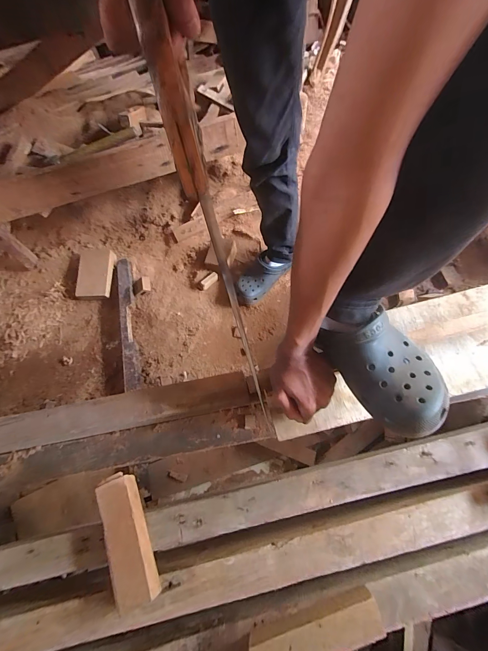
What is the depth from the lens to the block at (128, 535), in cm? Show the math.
Edges: (111, 477), (141, 607)
Real span across the view ≈ 19.3 cm
Span in the image = √((141 - 111)² + (607 - 477)²) = 133 px
Focal length ≈ 300 px
Depth = focal length × real span / span in the image = 300 × 19.3 / 133 = 43.5 cm
